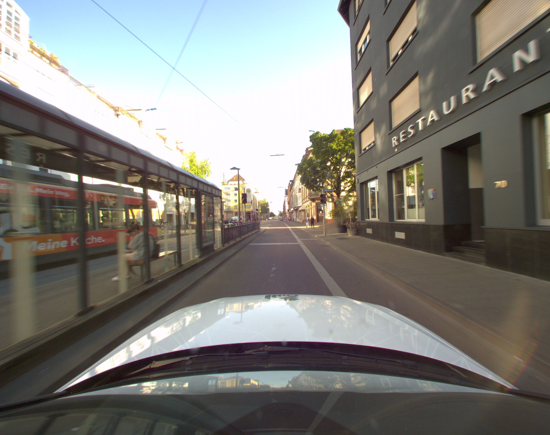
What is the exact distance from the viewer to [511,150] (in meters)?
4.48

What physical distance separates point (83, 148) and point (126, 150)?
0.81 meters

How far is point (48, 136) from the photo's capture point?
2.42m

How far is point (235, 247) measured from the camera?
32.2ft

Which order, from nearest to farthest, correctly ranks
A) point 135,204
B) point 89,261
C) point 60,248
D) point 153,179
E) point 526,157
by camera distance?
1. point 89,261
2. point 526,157
3. point 153,179
4. point 60,248
5. point 135,204

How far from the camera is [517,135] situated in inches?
173

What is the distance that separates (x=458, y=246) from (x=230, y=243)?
8591mm

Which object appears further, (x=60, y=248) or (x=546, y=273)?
(x=60, y=248)

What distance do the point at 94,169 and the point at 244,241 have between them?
8.42 meters

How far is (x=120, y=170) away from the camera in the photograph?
3.52 m

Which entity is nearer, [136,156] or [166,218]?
[136,156]

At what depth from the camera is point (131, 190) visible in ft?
37.7

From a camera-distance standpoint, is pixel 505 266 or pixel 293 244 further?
pixel 293 244

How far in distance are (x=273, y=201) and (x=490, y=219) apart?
163 feet

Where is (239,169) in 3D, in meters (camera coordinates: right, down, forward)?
(-2.59, -3.02, 13.52)

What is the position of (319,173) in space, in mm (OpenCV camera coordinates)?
(5178, -5321, 26016)

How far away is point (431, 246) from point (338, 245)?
381cm

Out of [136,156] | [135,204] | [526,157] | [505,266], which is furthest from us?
[135,204]

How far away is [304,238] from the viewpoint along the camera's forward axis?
46.8 ft

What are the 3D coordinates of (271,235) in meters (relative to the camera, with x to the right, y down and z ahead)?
(-0.65, 1.59, 17.36)

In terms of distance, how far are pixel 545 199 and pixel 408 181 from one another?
544 centimetres

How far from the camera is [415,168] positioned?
806 cm

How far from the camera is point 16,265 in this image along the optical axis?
618 cm
